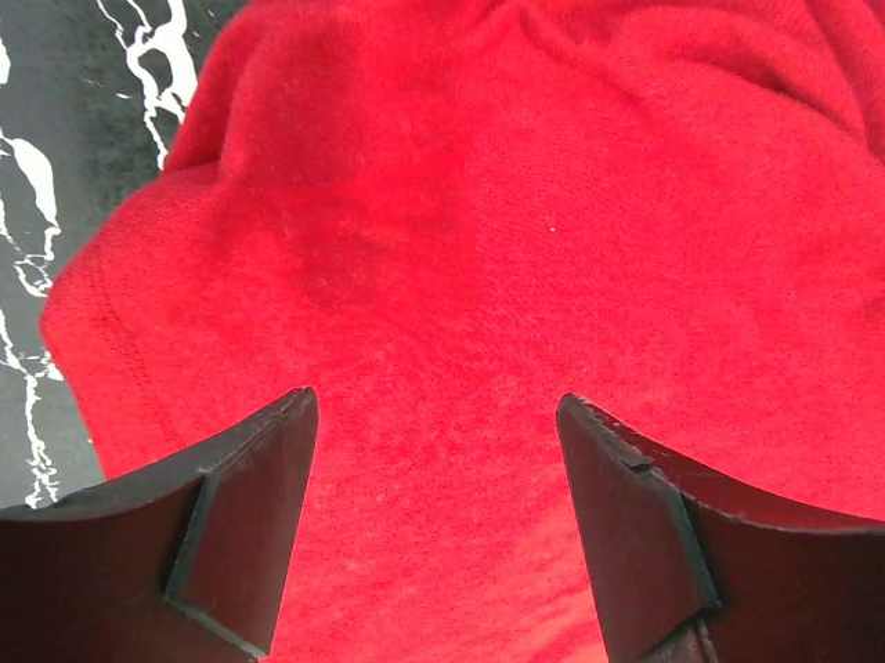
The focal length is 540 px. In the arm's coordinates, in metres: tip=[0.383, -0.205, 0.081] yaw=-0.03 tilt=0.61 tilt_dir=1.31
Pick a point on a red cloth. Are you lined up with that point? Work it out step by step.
Red cloth: pixel (450, 214)
Where the gripper would land, going straight down: (412, 340)
Error right in the picture ≈ 0.014 m
Error up in the picture ≈ 0.048 m
Picture right, in the arm's axes = (cos(yaw), sin(yaw)) = (cos(-0.03), sin(-0.03)) = (1.000, -0.030)
Picture up, in the arm's axes = (-sin(yaw), cos(yaw)) = (0.030, 1.000)
Move = error right * picture right + error up * picture up = 0.014 * (1.000, -0.030) + 0.048 * (0.030, 1.000) = (0.015, 0.048) m
Goal = tip + move = (0.383, -0.205) + (0.015, 0.048) = (0.398, -0.157) m
Length of the move = sqrt(0.015^2 + 0.048^2) = 0.050 m
Lined up (within 0.02 m)? 0.050 >= 0.02, so no
